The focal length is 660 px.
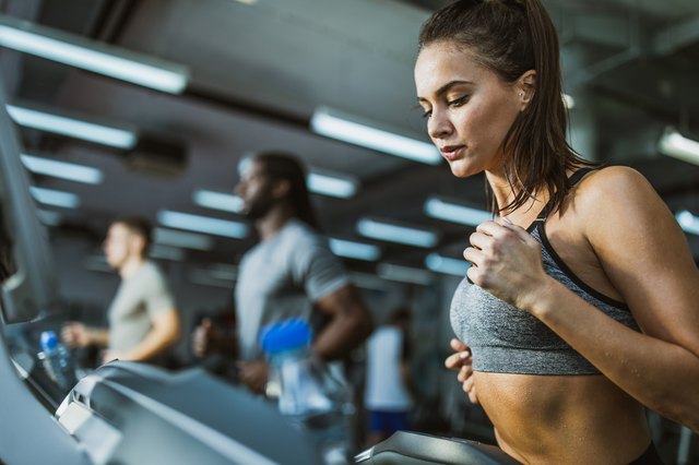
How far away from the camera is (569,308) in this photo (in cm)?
62

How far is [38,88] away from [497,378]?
690 cm

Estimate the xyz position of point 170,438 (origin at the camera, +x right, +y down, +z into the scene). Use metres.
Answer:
(-0.10, 0.11, 0.35)

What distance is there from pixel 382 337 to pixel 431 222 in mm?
5138

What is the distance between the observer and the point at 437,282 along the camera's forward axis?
1395 cm

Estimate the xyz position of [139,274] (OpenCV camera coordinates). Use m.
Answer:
(-0.83, 0.17, 2.61)

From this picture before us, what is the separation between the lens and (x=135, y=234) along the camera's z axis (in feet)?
9.71

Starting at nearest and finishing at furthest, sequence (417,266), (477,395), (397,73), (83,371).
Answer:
(83,371) < (477,395) < (397,73) < (417,266)

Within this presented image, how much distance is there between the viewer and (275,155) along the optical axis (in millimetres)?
2271

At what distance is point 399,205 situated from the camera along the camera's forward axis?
10250mm

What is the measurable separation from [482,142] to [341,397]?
375 millimetres

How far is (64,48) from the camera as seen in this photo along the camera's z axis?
162 inches

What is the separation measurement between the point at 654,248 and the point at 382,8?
4.31 metres

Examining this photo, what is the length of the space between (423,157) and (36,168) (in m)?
4.75

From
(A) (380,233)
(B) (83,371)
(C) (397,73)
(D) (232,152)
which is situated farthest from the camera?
(A) (380,233)

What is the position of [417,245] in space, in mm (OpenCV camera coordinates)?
(1167, 215, 11352)

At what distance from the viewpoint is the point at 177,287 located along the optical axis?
1584cm

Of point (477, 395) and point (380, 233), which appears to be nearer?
point (477, 395)

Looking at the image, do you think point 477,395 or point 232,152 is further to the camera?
point 232,152

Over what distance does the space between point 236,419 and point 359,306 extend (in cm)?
167

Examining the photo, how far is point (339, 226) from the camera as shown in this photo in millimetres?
11695

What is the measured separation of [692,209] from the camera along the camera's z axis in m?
8.04

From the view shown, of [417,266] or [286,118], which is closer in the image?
[286,118]
